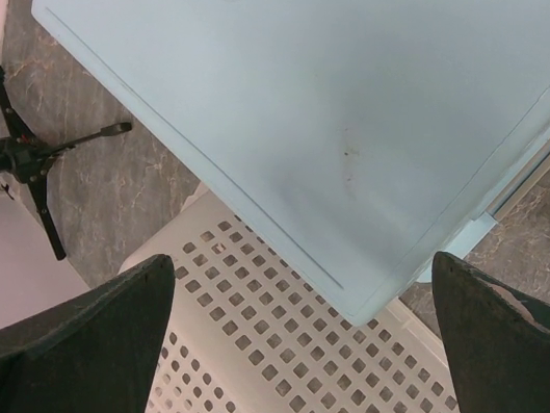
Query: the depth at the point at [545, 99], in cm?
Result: 13.1 cm
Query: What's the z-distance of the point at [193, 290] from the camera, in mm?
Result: 254 mm
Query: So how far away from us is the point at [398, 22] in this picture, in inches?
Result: 5.9 in
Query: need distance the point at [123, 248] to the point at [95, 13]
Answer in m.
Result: 0.245 m
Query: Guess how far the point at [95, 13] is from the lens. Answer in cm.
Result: 24.1 cm
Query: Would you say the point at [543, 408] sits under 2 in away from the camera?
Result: No
